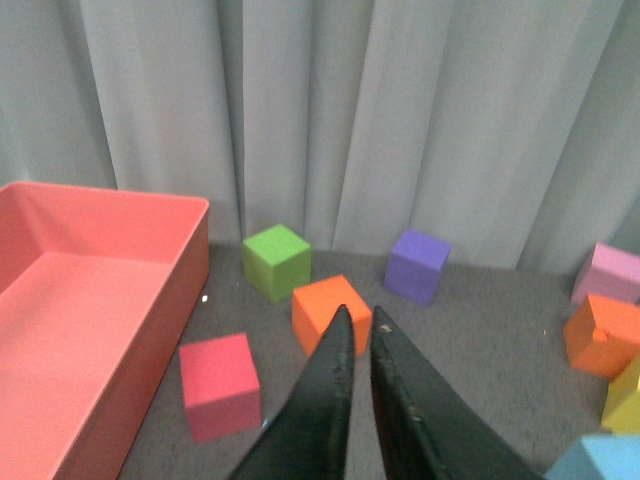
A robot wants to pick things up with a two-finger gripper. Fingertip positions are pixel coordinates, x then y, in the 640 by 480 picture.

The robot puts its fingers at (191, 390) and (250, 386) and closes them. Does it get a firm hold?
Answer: No

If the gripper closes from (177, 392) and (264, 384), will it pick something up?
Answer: Yes

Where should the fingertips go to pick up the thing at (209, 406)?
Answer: [[178, 411], [260, 369]]

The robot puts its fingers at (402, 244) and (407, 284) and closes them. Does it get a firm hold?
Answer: No

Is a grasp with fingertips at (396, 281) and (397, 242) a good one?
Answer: No

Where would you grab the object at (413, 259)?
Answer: [[382, 260], [448, 280]]

